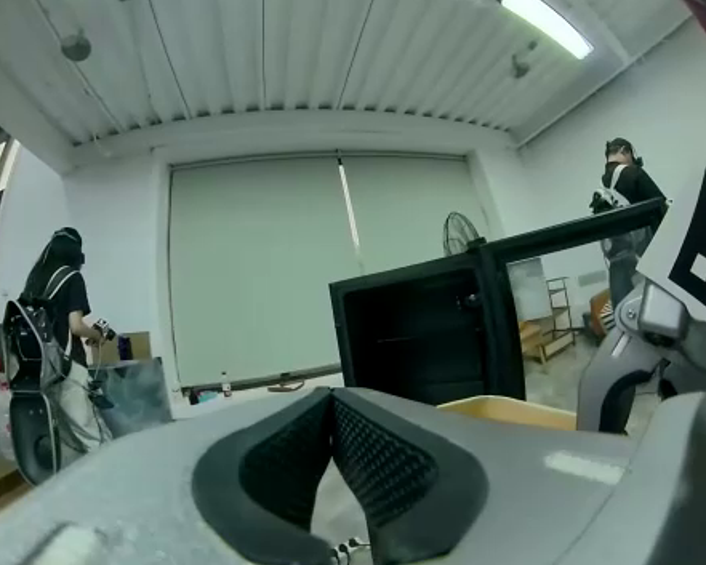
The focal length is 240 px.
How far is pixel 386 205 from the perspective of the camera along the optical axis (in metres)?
2.49

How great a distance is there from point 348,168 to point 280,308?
159.8cm

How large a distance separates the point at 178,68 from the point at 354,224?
6.856 feet

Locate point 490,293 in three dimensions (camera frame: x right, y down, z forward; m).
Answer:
(0.249, 0.022, 0.415)

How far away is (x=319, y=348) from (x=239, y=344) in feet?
2.27

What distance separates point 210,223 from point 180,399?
1535 mm

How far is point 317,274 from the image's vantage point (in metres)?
2.16

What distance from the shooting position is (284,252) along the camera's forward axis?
2091 mm

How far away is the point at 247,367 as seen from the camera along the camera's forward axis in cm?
186.2

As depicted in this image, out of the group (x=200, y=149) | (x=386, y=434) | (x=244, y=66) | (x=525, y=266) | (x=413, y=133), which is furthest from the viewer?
(x=413, y=133)

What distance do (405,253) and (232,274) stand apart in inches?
66.48

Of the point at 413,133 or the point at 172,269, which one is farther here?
the point at 413,133

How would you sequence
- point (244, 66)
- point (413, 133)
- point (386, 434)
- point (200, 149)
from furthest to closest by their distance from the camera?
point (413, 133) > point (200, 149) > point (244, 66) > point (386, 434)

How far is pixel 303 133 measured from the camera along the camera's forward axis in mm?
2051

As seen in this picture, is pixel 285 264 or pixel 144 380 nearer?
pixel 144 380

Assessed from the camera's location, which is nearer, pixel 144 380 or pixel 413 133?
pixel 144 380

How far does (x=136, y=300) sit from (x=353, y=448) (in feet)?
7.30

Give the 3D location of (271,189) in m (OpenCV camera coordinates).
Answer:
(-0.771, -0.895, 2.126)

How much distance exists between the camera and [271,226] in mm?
2083

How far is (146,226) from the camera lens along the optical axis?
1570 millimetres

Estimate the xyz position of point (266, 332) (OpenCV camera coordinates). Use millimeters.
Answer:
(-730, 431, 1955)

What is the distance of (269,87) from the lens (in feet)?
5.48

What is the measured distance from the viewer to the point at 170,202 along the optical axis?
70.84 inches
